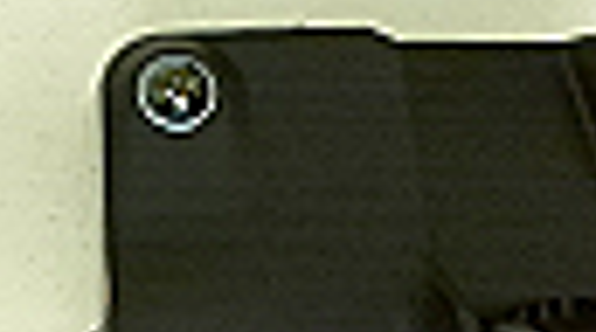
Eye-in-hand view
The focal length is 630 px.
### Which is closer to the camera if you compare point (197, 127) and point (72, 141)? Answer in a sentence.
Comparing point (197, 127) and point (72, 141), the smaller distance from the camera belongs to point (197, 127).

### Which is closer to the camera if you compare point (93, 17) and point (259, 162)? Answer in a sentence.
Comparing point (93, 17) and point (259, 162), the smaller distance from the camera belongs to point (259, 162).

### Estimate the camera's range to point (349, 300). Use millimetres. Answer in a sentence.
From the lens, point (349, 300) is about 426 mm away.

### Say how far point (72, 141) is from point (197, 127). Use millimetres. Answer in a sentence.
The segment joining point (72, 141) and point (197, 127) has a length of 328 mm.

